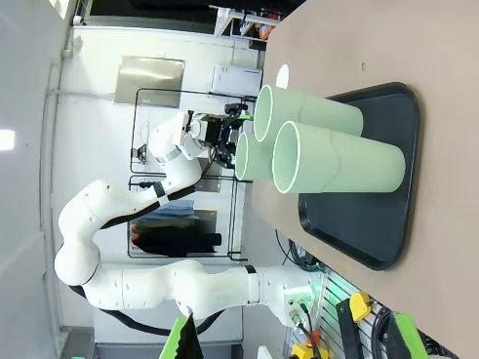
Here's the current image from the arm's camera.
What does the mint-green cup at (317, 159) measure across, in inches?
2.8 inches
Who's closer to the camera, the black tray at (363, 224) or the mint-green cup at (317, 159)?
the mint-green cup
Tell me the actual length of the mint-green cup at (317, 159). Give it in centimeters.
17.0 centimeters
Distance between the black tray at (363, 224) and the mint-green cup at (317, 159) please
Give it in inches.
7.4 inches
